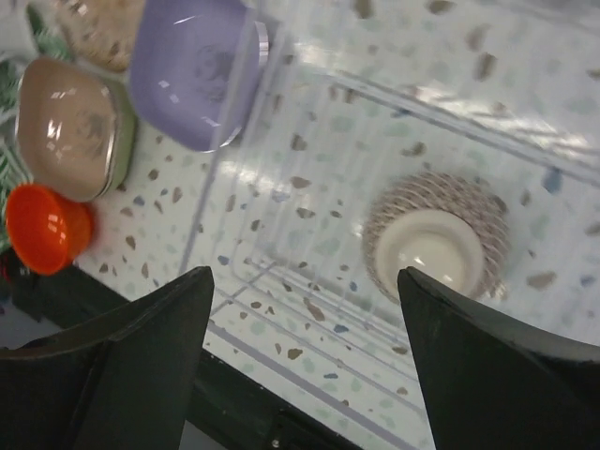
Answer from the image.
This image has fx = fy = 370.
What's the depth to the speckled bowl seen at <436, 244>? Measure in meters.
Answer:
0.25 meters
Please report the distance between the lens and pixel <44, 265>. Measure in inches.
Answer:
18 inches
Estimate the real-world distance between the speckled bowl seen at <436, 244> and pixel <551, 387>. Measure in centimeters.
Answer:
20 centimeters
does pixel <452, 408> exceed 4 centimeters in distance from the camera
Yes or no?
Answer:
Yes
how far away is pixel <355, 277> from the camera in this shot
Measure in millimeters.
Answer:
362 millimeters
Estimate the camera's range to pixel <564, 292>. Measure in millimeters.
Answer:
296 millimeters
